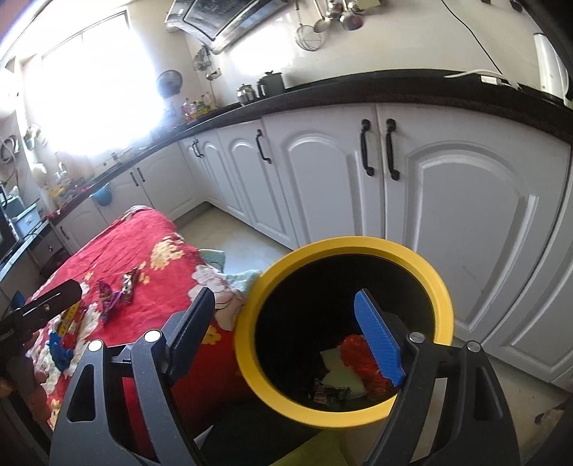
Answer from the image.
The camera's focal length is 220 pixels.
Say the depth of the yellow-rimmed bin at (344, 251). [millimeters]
336mm
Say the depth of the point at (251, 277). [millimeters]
302mm
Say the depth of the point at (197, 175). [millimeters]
1583mm
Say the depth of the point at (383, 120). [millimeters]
348mm
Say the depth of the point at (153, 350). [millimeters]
63mm
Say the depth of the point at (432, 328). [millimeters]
203mm
